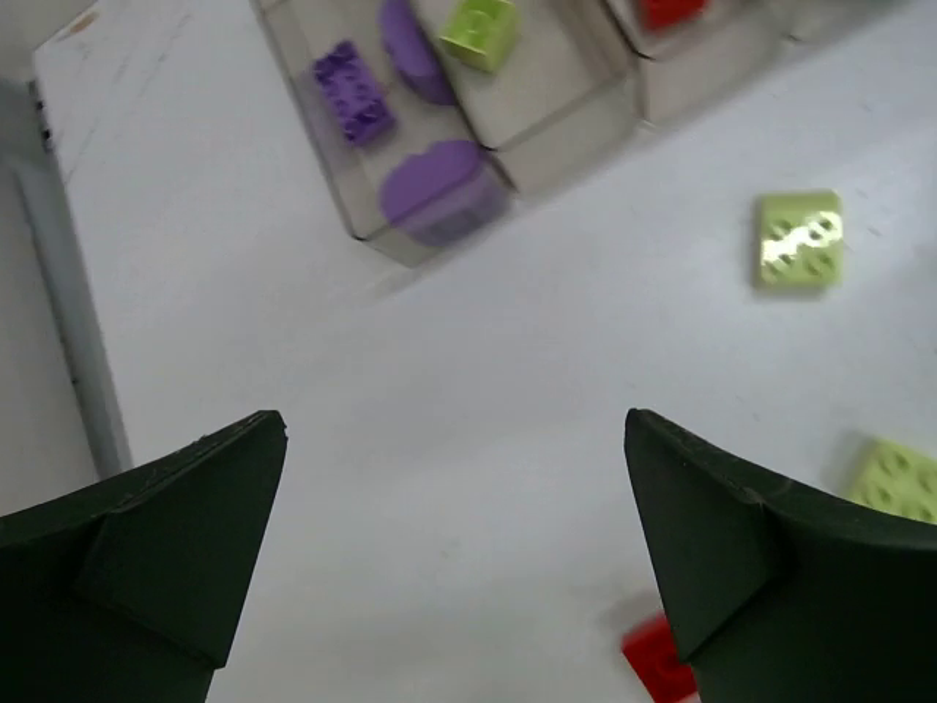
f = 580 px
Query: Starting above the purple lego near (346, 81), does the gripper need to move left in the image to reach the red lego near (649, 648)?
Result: no
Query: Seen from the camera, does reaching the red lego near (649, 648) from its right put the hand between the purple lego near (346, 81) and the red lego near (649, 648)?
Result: no
